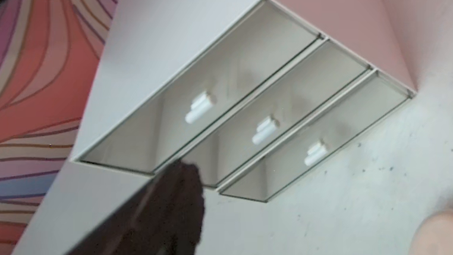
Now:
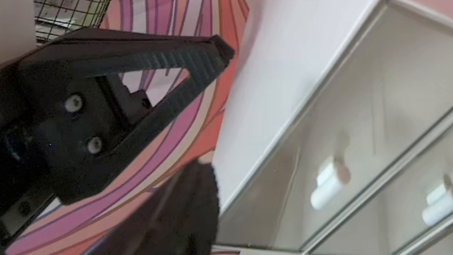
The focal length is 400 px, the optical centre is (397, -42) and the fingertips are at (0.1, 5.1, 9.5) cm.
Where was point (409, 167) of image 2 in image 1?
[251, 107]
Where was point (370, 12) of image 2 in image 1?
[253, 5]
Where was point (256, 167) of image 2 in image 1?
[150, 96]
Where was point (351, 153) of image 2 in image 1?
[217, 91]
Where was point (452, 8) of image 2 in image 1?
[301, 10]
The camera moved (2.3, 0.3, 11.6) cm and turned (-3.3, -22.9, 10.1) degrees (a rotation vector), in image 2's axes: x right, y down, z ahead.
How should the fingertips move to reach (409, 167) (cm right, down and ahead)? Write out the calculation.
In image 1: (251, 107)
Lens distortion: small
Without the rotation = (251, 107) rotated by (3.3, 22.9, -10.1) degrees = (441, 83)
Disparity in y = 83 - 167 = -84 px
Pixels from centre = 83 - (-42) = 125 px
Depth = (focal length * move down - pixels from centre * move ahead) / disparity = (400 * 0.3 - 125 * 11.6) / (-84) = (120 - 1450) / (-84) = -1330 / (-84) = 15.8 cm
Right of the camera ≈ 0.5 cm
Down from the camera ≈ 7.7 cm
From the fingertips = (right, down, depth) - fingertips = (0.5, 7.7, 15.8) - (0.1, 5.1, 9.5) = (0.4, 2.6, 6.3) cm
Would the fingertips close on that exact spot? no
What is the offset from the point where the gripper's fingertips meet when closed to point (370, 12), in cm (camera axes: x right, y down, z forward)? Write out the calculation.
In image 1: (253, 5)
Lens distortion: small
Without the rotation = (253, 5) rotated by (3.3, 22.9, -10.1) degrees = (426, -11)
Disparity in x = 426 - 370 = 56 px
Pixels from centre = 426 - 397 = 29 px
Depth = (focal length * move right - pixels from centre * move ahead) / disparity = (400 * 2.3 - 29 * 11.6) / 56 = (920 - 336.4) / 56 = 583.6 / 56 = 10.4 cm
Right of the camera = (x - centre x) * depth / focal length = (370 - 397) * 10.4 / 400 = -0.7 cm
Down from the camera = (y - centre y) * depth / focal length = (12 - (-42)) * 10.4 / 400 = 1.4 cm
From the fingertips = (right, down, depth) - fingertips = (-0.7, 1.4, 10.4) - (0.1, 5.1, 9.5) = (-0.8, -3.7, 0.9) cm
Would the fingertips close on that exact spot? no
